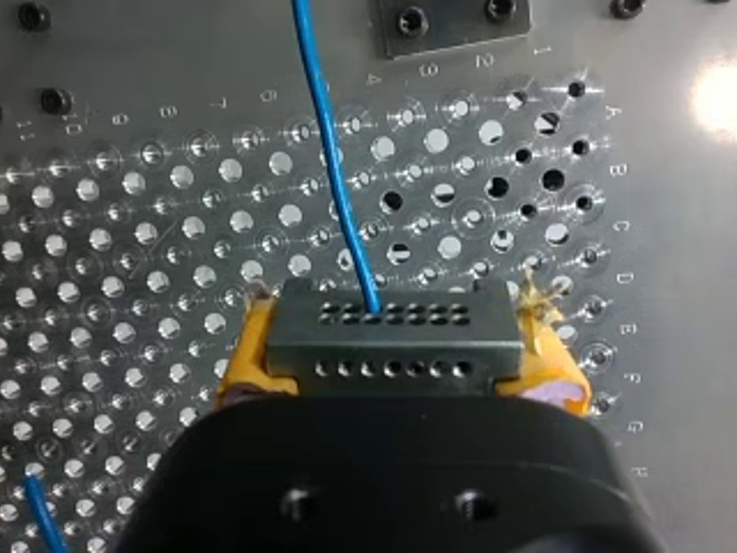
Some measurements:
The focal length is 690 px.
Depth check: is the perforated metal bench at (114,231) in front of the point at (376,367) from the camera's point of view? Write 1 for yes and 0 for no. 0
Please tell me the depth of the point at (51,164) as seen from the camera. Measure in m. 0.281m
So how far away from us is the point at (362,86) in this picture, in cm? 25.3cm
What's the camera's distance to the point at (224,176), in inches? 10.7in
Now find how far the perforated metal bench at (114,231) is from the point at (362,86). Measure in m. 0.118m
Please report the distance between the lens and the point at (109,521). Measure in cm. 32.5cm
